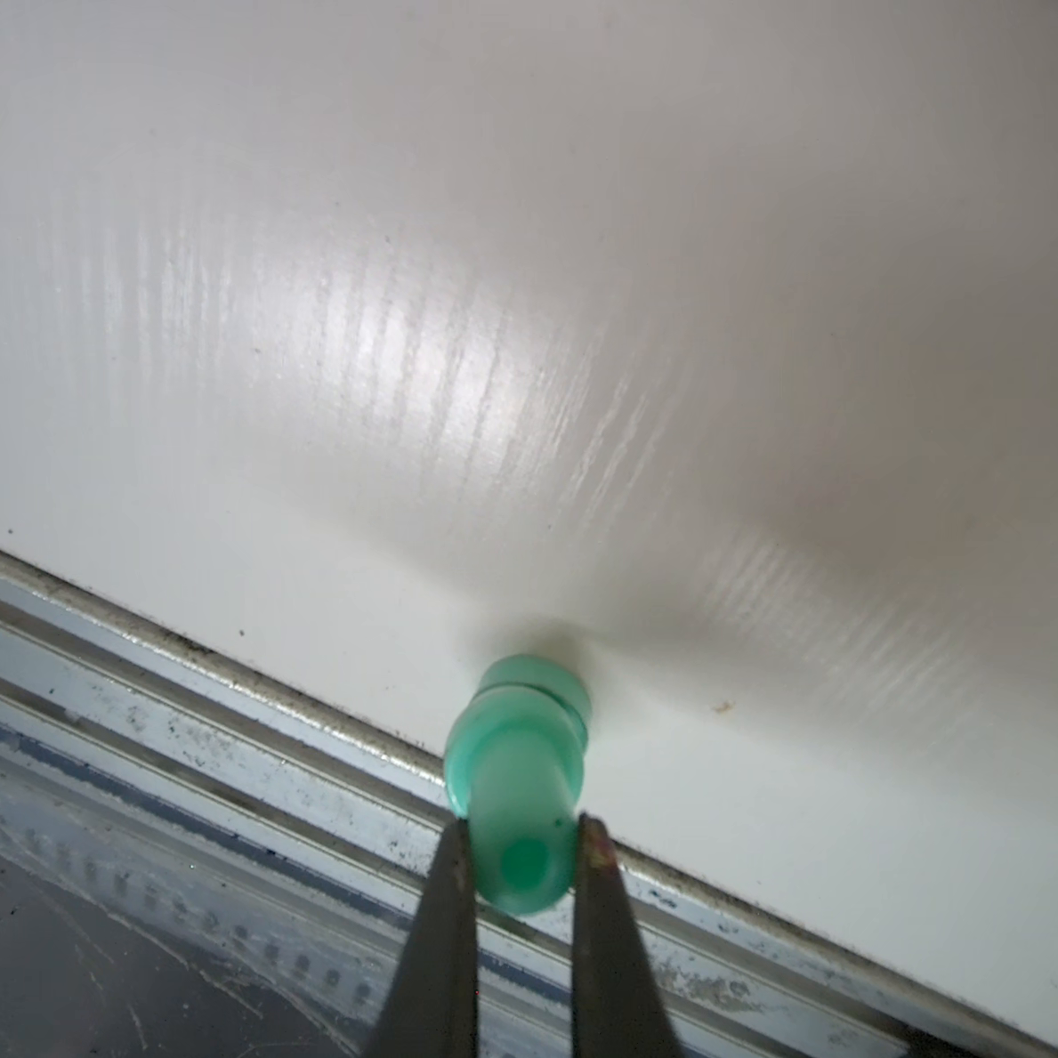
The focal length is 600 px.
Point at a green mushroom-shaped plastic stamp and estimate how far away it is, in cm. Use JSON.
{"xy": [518, 736], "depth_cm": 11.7}
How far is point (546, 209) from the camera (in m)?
0.091
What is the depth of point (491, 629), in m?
0.127
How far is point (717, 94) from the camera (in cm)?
8.1
